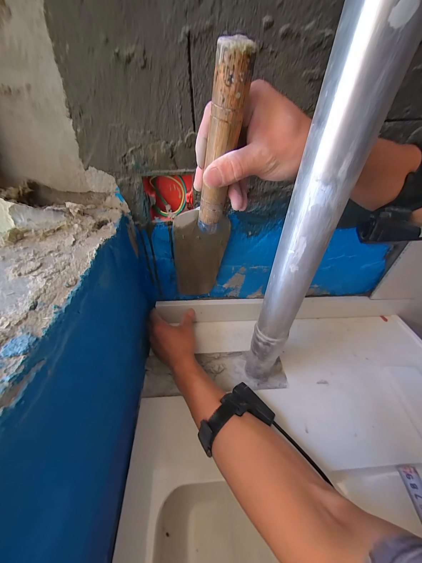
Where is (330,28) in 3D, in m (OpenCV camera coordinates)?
(0.132, -0.280, 0.227)

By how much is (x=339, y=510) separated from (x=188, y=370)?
0.221m

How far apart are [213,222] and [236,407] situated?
0.245 meters

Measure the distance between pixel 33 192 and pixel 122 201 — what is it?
136mm

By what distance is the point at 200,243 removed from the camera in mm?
364

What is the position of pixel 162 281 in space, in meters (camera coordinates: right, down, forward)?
(-0.104, 0.000, 0.442)

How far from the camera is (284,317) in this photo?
0.942 feet

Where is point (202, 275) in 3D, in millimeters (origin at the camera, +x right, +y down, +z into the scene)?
(-18, -12, 429)

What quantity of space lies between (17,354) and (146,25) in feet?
1.116

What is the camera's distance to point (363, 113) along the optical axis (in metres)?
0.145

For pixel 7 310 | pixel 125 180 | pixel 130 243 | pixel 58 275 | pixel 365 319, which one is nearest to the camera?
pixel 7 310

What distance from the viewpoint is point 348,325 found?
51.2cm

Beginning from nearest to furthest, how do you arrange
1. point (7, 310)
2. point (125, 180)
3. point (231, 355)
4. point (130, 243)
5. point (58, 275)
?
1. point (7, 310)
2. point (58, 275)
3. point (125, 180)
4. point (130, 243)
5. point (231, 355)

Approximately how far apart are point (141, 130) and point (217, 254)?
21.6 centimetres

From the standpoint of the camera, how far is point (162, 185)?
1.189ft

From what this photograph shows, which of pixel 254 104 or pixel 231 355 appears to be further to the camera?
pixel 231 355

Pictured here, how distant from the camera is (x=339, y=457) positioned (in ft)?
1.040

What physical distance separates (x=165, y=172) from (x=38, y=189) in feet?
0.673

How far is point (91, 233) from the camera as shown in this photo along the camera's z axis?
27.5 centimetres

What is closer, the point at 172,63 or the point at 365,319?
the point at 172,63

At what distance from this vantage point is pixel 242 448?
23.3 cm

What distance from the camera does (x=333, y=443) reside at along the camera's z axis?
33.0cm

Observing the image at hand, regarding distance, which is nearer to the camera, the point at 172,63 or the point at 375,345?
the point at 172,63
